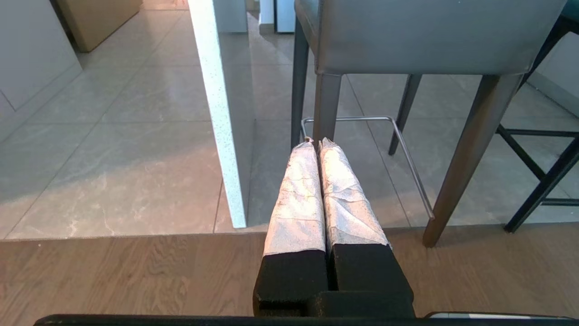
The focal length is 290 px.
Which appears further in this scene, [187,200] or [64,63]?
[64,63]

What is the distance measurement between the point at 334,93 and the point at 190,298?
0.598 metres

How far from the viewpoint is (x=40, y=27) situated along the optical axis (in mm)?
1344

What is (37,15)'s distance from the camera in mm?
1328

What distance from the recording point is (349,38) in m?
0.445

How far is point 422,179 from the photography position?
1039 millimetres

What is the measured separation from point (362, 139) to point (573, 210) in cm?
72.9

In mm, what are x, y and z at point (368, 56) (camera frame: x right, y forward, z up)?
(125, 466, 177)

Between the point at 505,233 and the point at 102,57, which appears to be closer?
the point at 505,233

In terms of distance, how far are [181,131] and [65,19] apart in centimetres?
120.6

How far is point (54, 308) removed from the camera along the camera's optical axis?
71.1 centimetres

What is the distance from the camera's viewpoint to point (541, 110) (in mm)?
1391

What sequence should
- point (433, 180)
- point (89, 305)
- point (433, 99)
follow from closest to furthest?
point (89, 305), point (433, 180), point (433, 99)

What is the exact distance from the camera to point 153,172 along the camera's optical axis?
1.032m

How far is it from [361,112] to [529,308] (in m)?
0.920

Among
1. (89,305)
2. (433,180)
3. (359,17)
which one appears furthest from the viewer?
(433,180)

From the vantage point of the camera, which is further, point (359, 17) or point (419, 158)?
point (419, 158)

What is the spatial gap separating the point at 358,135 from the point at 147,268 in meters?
0.900

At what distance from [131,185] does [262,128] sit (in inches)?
21.66

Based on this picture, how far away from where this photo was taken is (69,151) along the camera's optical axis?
1110 millimetres

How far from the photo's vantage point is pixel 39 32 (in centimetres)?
133.9

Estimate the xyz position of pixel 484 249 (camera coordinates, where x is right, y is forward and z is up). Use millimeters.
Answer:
(561, 836, -240)

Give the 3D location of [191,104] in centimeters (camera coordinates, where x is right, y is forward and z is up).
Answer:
(-47.4, 138.2, 29.7)
